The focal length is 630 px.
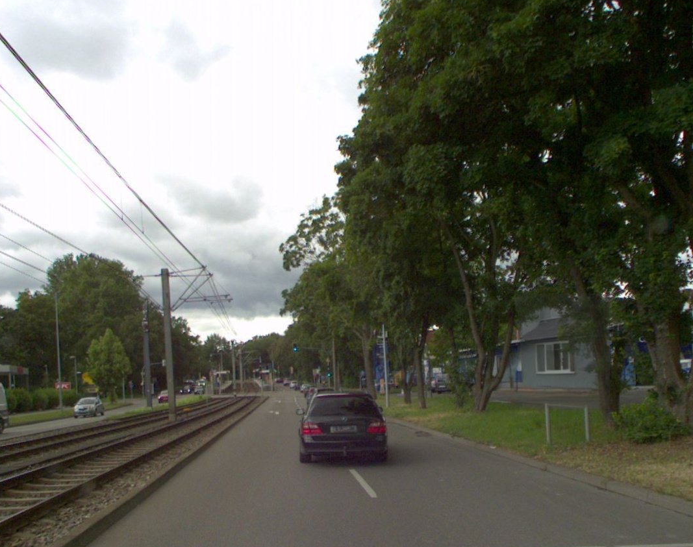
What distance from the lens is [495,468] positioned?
1109 centimetres

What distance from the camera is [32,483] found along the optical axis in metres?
9.66

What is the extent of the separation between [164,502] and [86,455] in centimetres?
613

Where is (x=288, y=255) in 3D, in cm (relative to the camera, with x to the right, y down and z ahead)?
(-442, -113, 4653)

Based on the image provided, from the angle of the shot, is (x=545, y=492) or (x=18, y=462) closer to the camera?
(x=545, y=492)

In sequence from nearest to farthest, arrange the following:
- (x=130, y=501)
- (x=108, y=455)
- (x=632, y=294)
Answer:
(x=130, y=501)
(x=632, y=294)
(x=108, y=455)

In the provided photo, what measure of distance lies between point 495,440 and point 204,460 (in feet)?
21.2

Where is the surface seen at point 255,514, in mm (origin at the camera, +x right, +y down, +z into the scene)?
(-1104, 2857, 7176)

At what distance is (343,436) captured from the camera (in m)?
11.4

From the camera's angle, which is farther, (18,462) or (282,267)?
(282,267)

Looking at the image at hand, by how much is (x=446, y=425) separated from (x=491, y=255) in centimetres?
644

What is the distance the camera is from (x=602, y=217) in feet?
37.6

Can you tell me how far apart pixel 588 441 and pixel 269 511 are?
280 inches

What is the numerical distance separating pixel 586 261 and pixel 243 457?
7839 mm

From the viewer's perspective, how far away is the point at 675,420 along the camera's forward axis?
11027mm

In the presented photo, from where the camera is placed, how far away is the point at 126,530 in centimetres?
634

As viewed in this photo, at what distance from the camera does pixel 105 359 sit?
247 feet

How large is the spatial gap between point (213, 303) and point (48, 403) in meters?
41.5

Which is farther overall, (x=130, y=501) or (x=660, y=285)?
(x=660, y=285)

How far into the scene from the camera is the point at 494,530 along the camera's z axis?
639 cm

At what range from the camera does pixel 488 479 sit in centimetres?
989

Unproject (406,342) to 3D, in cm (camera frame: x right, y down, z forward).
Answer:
(263, 314, 2877)

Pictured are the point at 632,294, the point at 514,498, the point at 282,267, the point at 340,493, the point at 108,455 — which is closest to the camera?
the point at 514,498
